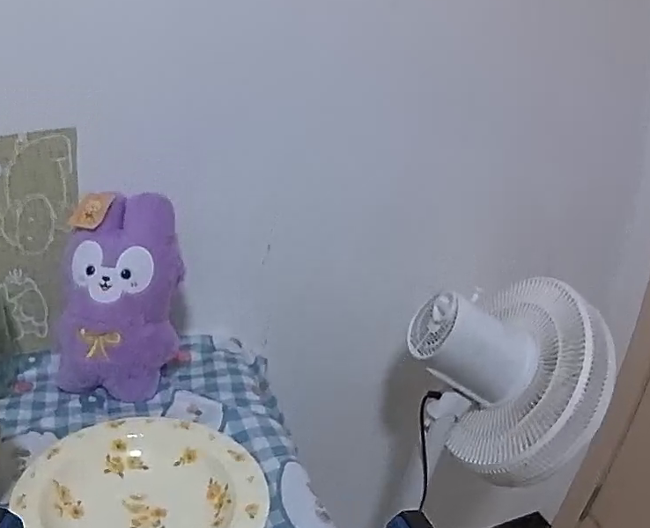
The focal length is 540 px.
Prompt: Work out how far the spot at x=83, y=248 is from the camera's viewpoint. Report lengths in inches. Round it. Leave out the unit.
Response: 21

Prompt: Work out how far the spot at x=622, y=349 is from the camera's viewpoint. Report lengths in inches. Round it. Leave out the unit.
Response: 44

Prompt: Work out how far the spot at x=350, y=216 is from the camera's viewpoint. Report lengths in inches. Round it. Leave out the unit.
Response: 29

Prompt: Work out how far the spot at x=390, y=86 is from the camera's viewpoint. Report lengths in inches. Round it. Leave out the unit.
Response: 27

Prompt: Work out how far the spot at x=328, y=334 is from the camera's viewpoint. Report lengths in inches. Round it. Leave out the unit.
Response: 31

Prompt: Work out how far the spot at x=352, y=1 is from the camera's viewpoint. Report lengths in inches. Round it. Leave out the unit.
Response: 25

